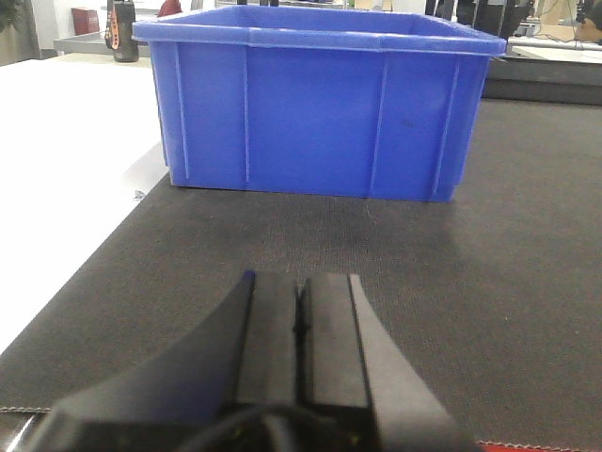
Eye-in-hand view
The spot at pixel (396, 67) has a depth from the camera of 18 inches.
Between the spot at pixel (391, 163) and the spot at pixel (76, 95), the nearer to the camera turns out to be the spot at pixel (391, 163).
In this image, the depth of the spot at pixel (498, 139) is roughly 30 inches.
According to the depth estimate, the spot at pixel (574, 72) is 42 inches from the camera.
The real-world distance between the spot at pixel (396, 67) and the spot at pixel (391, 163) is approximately 4 inches.
